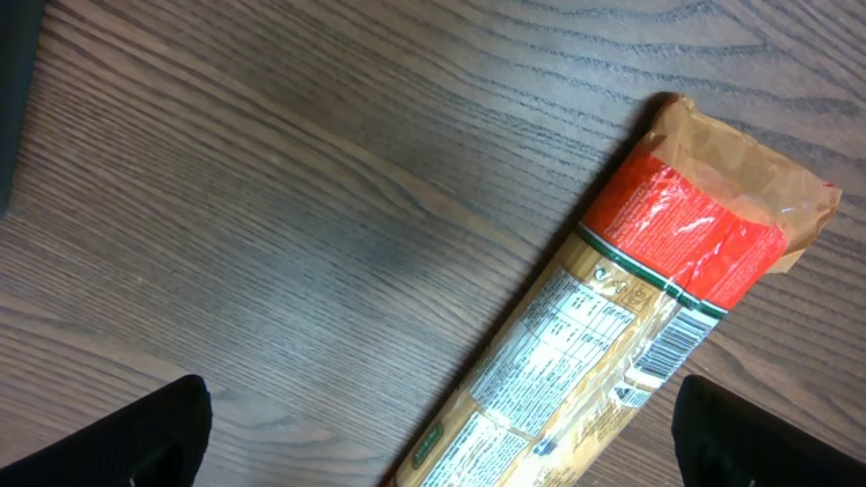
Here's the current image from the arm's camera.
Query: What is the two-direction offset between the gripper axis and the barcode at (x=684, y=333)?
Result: Right: 116 millimetres; down: 53 millimetres.
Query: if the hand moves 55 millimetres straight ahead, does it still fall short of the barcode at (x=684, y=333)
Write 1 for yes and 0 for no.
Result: 1
